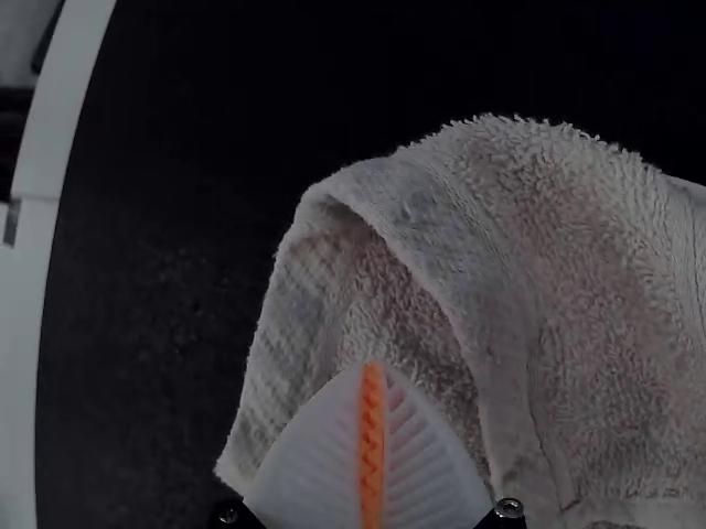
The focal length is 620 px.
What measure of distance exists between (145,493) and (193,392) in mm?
79

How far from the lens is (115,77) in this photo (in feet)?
1.150

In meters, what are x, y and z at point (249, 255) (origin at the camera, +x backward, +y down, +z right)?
(-0.244, -0.008, -0.045)

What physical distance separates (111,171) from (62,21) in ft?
0.953

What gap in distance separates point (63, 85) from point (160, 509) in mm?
365

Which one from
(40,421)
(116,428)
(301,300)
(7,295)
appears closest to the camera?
(301,300)

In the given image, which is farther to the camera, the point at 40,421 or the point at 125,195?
the point at 40,421

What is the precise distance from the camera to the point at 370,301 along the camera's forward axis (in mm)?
132

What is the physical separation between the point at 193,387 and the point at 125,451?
3.15 inches

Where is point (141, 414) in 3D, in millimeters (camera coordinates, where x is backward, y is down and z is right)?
(-288, 72, -113)

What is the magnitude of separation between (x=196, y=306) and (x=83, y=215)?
0.147m

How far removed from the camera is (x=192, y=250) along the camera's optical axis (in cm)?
27.0

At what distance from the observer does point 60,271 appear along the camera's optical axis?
1.208 ft

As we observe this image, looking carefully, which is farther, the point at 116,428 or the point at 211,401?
the point at 116,428

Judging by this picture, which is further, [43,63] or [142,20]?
[43,63]

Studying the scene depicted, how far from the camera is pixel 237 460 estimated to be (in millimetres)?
133

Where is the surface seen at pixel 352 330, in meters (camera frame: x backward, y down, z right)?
(-0.132, 0.012, -0.002)

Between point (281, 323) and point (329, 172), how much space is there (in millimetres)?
103

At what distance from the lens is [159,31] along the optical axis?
322 millimetres

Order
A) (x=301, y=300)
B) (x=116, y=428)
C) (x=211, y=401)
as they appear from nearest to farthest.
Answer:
(x=301, y=300) < (x=211, y=401) < (x=116, y=428)

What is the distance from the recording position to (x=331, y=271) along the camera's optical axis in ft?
0.432

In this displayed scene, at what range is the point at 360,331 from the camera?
132mm

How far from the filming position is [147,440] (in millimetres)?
284
